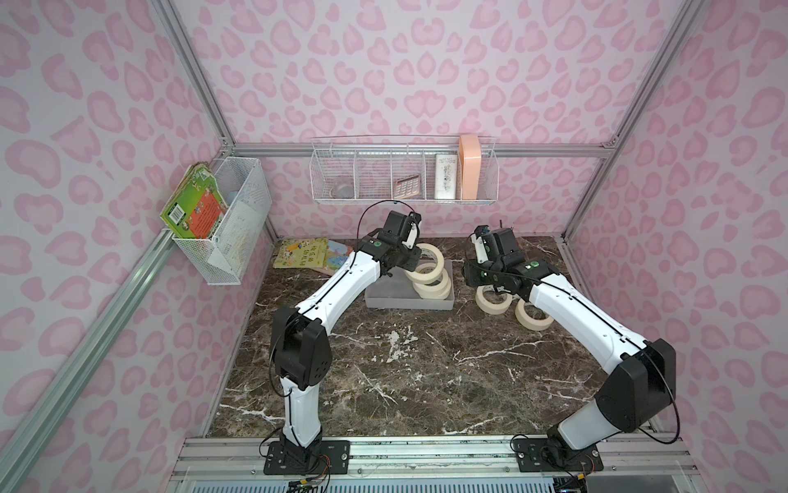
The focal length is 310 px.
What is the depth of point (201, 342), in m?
0.85
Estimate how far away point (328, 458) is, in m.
0.74
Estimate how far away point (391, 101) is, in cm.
88.9
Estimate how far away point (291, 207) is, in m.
1.16
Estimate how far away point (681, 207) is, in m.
0.78
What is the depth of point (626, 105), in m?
0.89
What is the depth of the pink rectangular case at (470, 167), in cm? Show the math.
Real size ≈ 18.1 cm
Edge pixels: (470, 135), (470, 199)
Size in pixels = 199 - 135 = 64 px
Depth = focal length * real size / size in pixels = 310 * 18.1 / 64 = 87.7 cm
